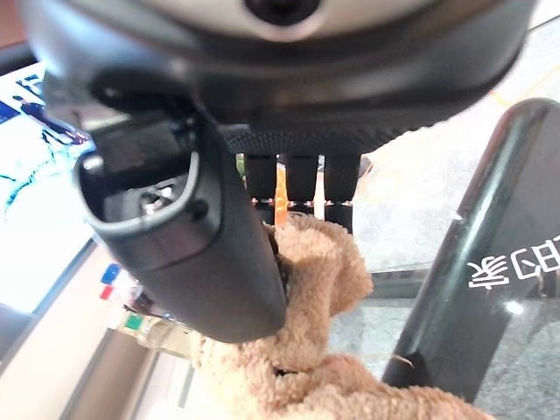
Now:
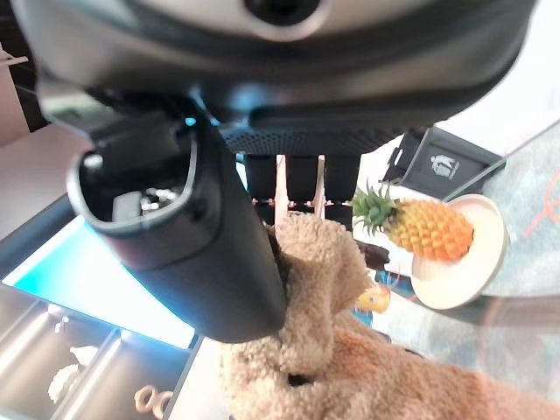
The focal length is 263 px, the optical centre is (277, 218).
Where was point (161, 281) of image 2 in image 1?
on the gripper
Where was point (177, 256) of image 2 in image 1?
on the gripper
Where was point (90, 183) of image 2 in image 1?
on the gripper
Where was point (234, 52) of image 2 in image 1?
on the gripper
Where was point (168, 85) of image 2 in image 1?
on the gripper
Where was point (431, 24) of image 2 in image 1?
on the gripper
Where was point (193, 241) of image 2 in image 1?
on the gripper
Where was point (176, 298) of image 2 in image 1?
on the gripper
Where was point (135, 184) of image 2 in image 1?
on the gripper
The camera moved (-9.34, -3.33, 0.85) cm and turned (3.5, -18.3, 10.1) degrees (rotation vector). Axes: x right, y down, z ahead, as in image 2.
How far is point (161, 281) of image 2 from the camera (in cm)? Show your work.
Match in image 1: it moves with the camera, so can't triangulate
Depth by eye: about 6.6 cm
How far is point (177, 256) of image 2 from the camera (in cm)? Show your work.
Match in image 1: it moves with the camera, so can't triangulate
Depth by eye: about 6.0 cm
